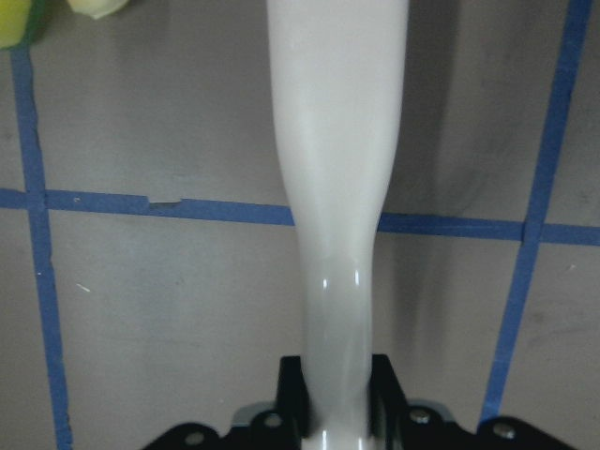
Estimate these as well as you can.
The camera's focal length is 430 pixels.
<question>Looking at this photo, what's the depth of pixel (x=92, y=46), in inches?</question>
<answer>8 inches</answer>
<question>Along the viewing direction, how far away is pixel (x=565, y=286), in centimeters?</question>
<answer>22 centimeters</answer>
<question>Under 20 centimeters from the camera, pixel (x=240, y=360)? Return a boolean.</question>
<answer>False</answer>
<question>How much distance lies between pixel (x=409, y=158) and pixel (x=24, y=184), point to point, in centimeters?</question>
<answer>19 centimeters</answer>
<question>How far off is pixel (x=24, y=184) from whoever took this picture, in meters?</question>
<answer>0.21 meters</answer>
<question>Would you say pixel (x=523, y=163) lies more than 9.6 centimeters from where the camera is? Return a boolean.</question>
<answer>True</answer>
